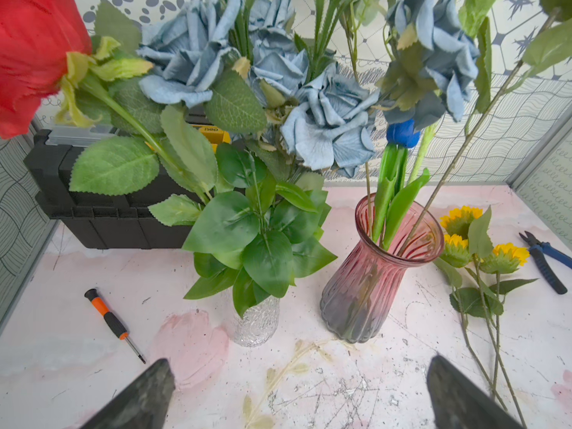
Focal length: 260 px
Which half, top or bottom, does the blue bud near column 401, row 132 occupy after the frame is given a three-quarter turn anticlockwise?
Bottom.
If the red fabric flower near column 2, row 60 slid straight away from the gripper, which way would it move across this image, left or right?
Left.
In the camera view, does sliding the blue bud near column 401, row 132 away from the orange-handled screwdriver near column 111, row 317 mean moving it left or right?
Right.
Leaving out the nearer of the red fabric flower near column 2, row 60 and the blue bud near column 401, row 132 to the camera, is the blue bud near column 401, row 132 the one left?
Yes.
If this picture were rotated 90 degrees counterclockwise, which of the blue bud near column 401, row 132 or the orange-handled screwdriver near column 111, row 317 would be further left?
The blue bud.
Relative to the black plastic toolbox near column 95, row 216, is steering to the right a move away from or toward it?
Away from.
